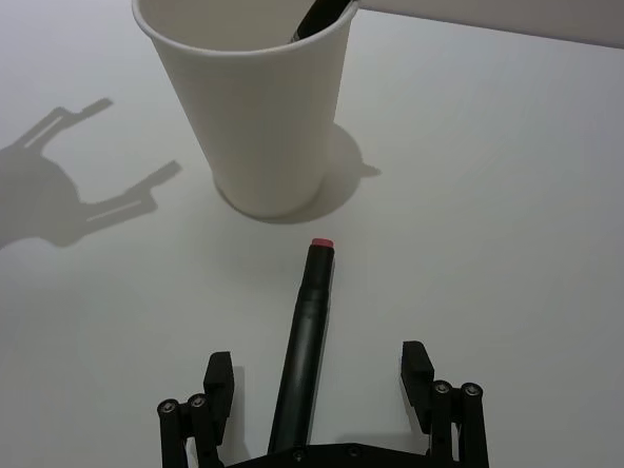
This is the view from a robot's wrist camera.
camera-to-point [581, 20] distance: 12.6 in
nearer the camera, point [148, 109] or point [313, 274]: Point [313, 274]
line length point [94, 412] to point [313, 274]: 4.7 in
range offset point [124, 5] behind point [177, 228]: 4.8 in
